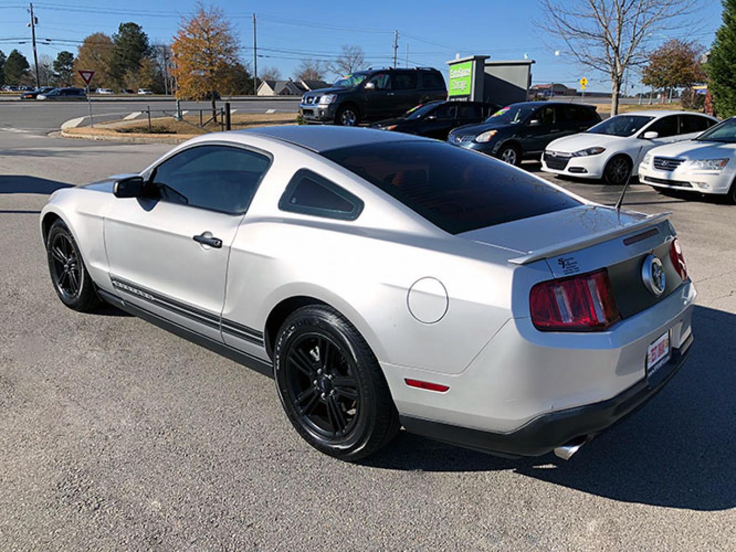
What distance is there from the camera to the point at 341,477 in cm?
285

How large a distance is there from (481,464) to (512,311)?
1.02m

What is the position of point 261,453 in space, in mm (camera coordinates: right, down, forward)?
(-516, 862, 3033)

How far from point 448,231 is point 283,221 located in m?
0.87

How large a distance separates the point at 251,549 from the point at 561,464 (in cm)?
150

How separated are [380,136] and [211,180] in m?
1.04

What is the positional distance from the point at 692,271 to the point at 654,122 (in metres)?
7.26

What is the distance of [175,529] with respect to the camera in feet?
8.17

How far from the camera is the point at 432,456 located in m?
3.04

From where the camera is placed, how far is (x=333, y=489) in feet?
9.04

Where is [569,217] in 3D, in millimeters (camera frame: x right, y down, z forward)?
(994, -286, 3088)

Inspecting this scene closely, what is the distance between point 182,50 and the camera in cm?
2678

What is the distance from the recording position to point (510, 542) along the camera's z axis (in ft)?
8.02

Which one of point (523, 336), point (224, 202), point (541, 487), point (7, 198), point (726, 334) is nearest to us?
point (523, 336)

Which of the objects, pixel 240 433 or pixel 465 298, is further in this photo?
pixel 240 433

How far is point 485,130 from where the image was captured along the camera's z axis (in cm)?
1399

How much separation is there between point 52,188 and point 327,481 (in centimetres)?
1022

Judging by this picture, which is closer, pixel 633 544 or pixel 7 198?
pixel 633 544

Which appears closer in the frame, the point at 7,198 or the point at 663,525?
the point at 663,525

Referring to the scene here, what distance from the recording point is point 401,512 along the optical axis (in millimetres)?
2607

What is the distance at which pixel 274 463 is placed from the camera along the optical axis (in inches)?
116

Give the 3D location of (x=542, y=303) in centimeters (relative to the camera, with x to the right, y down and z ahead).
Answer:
(66, 10, 236)

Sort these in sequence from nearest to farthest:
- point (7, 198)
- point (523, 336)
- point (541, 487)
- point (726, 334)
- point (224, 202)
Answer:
1. point (523, 336)
2. point (541, 487)
3. point (224, 202)
4. point (726, 334)
5. point (7, 198)
